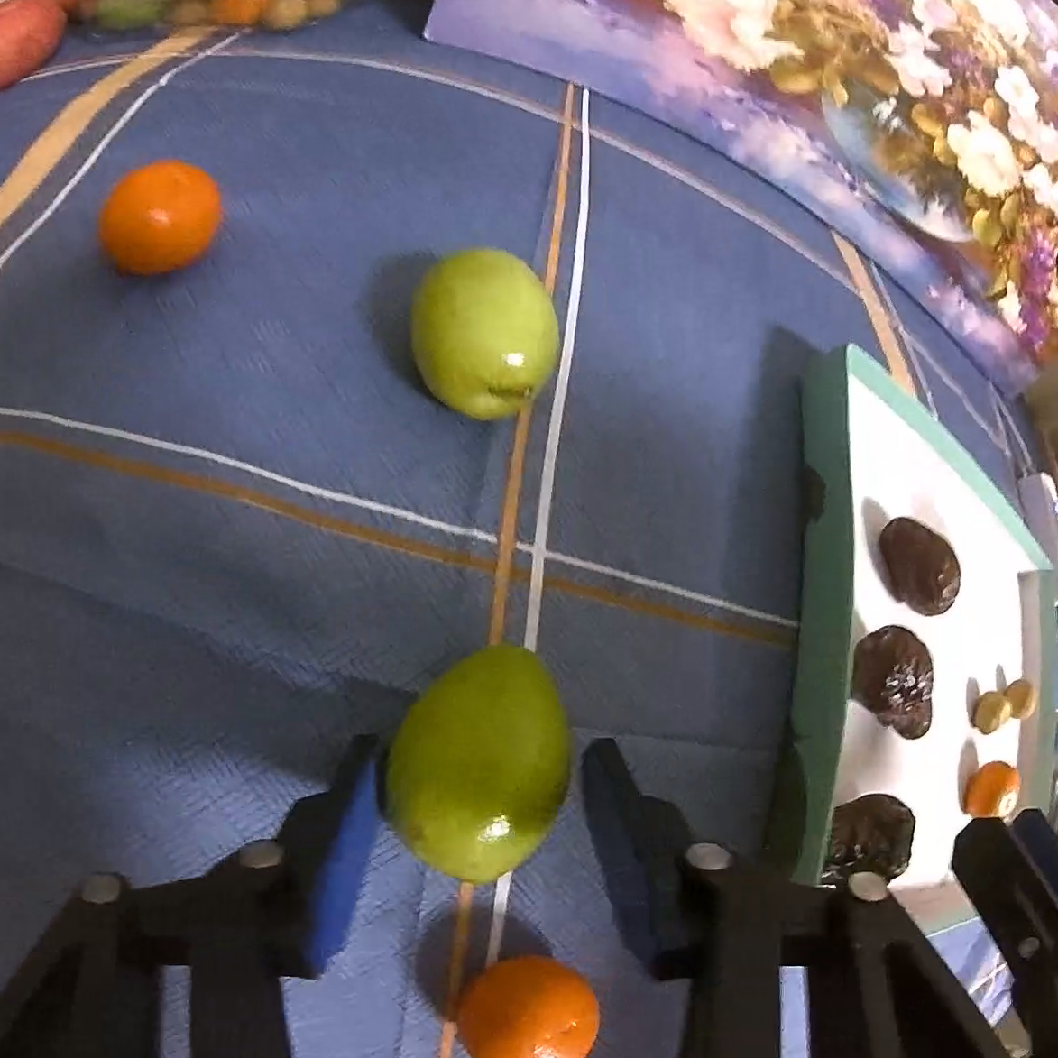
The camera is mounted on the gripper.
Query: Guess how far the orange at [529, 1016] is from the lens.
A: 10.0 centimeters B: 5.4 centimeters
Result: A
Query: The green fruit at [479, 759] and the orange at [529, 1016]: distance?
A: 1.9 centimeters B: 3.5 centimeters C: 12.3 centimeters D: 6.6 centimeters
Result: D
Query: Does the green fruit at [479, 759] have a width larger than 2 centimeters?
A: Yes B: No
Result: A
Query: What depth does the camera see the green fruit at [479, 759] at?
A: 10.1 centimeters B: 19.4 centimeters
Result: A
